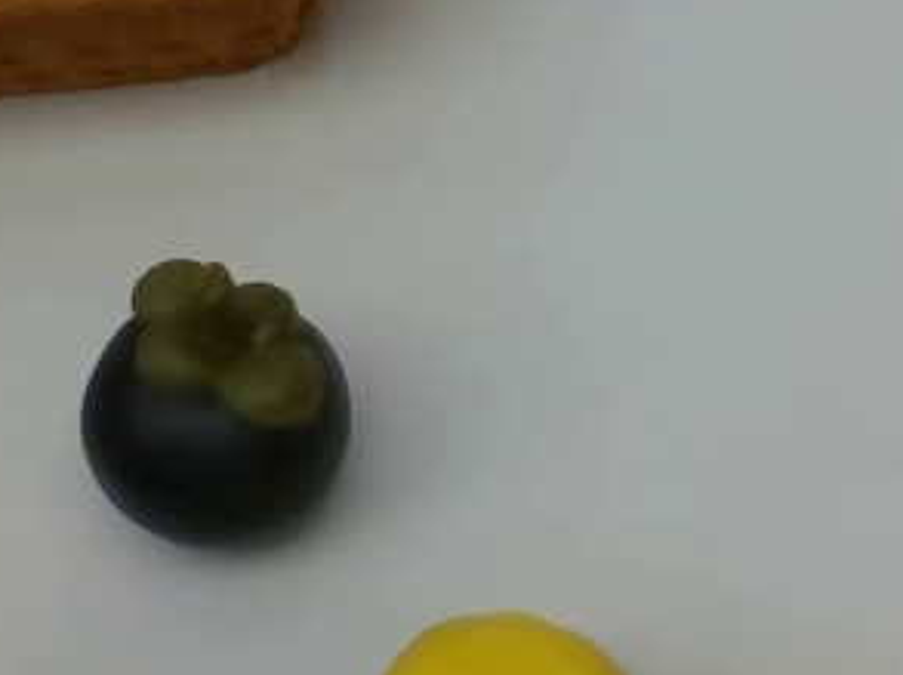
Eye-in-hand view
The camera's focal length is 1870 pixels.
Input: Let me know whether the mangosteen exceeds 3.6 centimetres in width.
Output: yes
